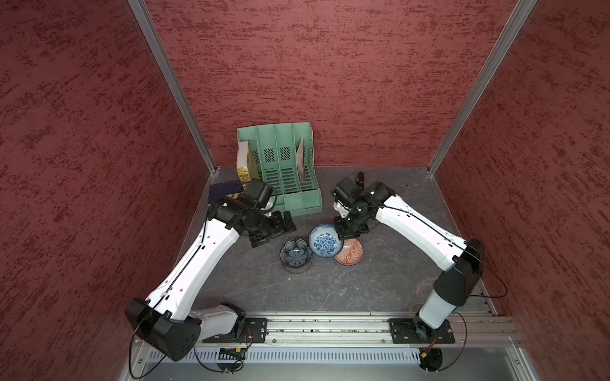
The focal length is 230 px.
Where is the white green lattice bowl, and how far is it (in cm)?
(299, 271), 80.9 cm
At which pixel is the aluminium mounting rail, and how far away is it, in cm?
(285, 331), 77.0 cm
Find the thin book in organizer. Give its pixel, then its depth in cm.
(301, 163), 112.5 cm
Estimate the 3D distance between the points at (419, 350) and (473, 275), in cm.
42.5
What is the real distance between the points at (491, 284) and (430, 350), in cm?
36.4
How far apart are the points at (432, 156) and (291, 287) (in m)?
0.968
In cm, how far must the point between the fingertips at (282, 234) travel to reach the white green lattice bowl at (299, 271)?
17.0
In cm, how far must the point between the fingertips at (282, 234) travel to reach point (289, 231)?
10.5
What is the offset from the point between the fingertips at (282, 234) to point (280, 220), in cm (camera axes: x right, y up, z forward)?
0.5, 5.8, -9.0
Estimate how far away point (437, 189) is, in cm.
122.0
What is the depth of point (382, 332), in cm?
76.9
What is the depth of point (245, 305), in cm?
80.5
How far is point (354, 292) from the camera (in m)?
0.839
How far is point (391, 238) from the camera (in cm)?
97.5
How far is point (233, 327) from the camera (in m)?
0.642
